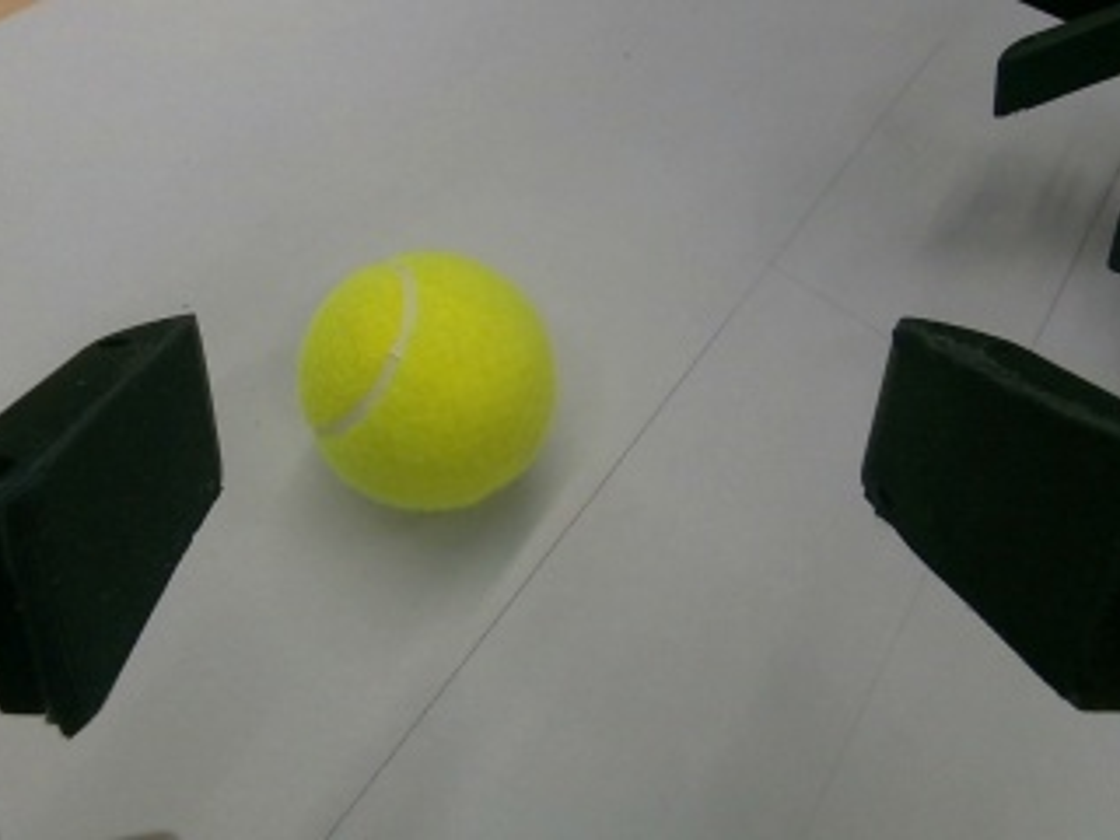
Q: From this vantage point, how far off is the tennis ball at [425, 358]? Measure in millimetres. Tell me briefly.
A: Relative to the camera, the tennis ball at [425, 358] sits at a depth of 170 millimetres.
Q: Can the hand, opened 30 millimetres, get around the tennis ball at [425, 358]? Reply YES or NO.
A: NO
